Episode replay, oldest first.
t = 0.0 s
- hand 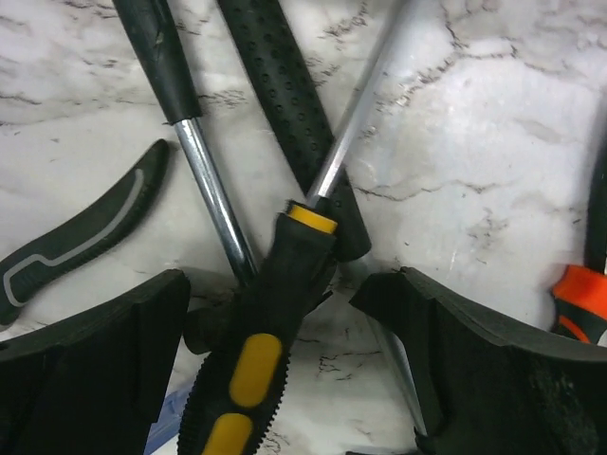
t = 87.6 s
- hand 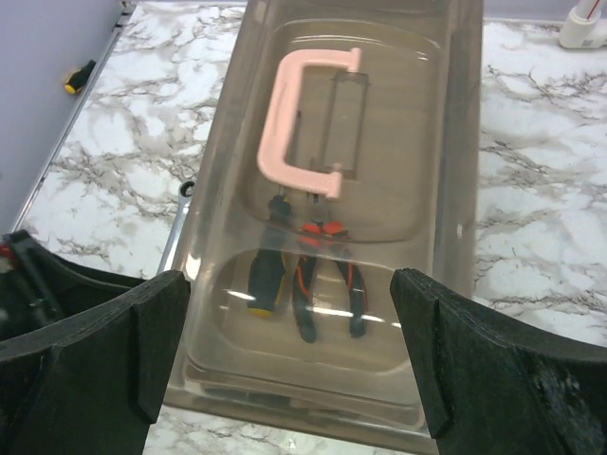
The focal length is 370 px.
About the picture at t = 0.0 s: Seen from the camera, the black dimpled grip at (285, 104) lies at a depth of 122 mm.
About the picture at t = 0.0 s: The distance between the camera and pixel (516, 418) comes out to 66 mm.
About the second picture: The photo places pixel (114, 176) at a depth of 583 mm.
